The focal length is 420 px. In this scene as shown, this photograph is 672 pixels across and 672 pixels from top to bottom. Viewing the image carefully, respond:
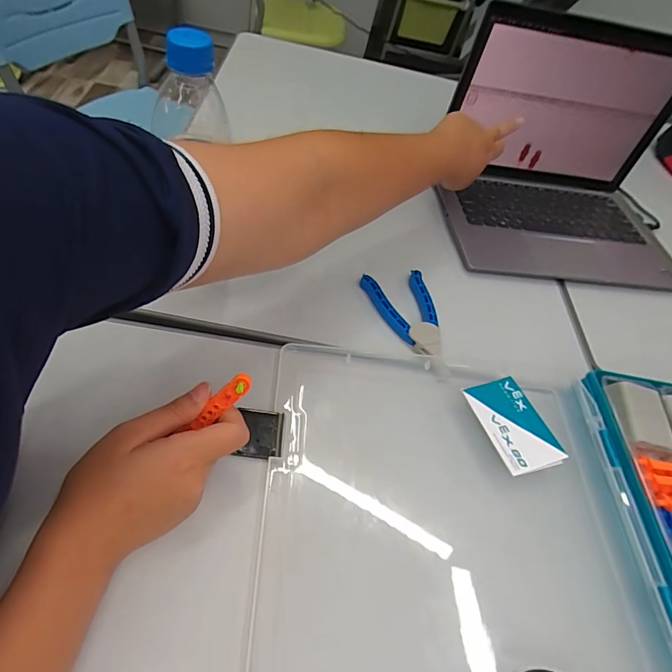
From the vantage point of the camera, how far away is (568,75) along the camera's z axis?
1.727 feet

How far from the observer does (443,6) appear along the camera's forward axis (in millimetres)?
1712

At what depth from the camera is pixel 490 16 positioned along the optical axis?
45.8 cm

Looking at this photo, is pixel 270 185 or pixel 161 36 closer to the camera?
pixel 270 185

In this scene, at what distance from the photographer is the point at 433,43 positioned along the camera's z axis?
189.5 centimetres

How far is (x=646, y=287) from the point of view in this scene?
539 millimetres

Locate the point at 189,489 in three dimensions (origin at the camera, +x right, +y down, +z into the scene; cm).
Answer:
(-9.1, 9.3, 24.8)

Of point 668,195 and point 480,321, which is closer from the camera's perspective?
point 480,321

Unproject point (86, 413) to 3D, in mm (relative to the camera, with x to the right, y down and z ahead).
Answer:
(-198, 61, 310)

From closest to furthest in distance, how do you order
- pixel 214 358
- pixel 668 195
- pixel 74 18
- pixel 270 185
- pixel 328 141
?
pixel 270 185
pixel 328 141
pixel 214 358
pixel 668 195
pixel 74 18

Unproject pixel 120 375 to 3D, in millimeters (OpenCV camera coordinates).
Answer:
(-183, 33, 334)

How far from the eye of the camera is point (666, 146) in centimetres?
73.3

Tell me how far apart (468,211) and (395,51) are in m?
1.85

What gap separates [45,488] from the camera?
0.27 meters

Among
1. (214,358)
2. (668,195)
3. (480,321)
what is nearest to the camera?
(214,358)

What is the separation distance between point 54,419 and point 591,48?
0.67 metres

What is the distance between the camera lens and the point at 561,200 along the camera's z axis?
1.976 feet

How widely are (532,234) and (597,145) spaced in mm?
175

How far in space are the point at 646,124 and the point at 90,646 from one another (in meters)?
0.78

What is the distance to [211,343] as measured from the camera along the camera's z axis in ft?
1.22

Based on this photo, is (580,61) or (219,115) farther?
(580,61)

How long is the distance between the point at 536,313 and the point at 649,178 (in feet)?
1.35

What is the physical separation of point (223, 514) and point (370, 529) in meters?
0.10
